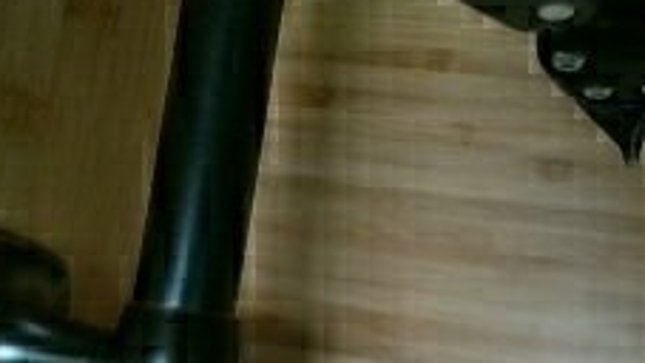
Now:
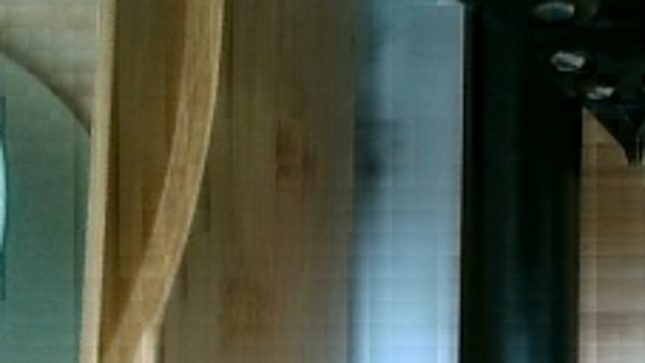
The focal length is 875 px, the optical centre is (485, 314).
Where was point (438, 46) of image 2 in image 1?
out of view
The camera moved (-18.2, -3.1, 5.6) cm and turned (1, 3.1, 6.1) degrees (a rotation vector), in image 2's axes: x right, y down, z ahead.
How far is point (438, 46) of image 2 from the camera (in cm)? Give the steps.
Match in image 1: out of view, so can't triangulate
Depth ≈ 23.5 cm
